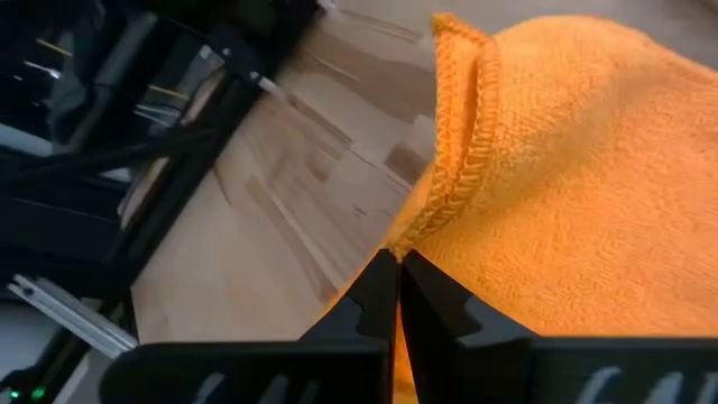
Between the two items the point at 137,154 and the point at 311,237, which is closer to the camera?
the point at 311,237

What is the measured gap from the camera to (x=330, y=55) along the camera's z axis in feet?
1.15

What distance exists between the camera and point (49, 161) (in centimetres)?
34.8

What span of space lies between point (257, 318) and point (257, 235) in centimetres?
7.4

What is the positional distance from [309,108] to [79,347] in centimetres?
43.0

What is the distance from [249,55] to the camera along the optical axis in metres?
0.39

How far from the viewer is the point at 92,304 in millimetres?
420

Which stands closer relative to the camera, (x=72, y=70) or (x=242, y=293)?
(x=242, y=293)

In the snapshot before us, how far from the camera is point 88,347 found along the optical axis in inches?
18.02

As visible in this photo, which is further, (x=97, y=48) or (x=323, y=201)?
(x=97, y=48)

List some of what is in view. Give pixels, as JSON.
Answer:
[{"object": "cloth", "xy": [561, 168]}]

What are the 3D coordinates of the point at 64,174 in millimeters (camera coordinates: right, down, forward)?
(-295, -28, 352)

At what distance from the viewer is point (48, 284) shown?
0.38 meters

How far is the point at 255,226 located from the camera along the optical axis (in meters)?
0.33

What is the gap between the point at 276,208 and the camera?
0.32 meters

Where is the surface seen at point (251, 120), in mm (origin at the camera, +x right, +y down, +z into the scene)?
(-126, -91, 402)

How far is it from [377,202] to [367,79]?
11.7 centimetres

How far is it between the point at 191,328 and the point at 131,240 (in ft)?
0.60
